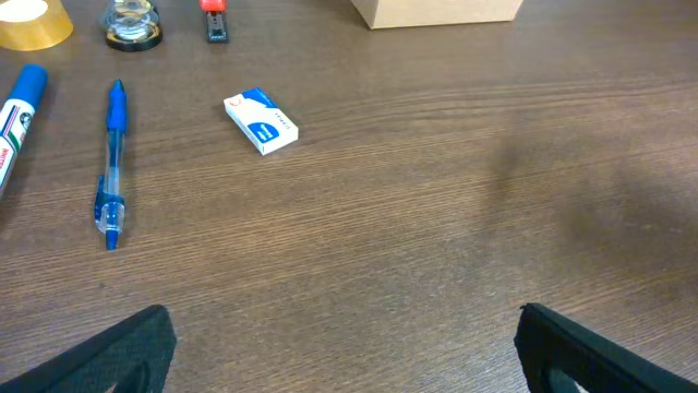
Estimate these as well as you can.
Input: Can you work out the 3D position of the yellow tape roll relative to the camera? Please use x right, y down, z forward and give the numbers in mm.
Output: [-246, -139, 275]
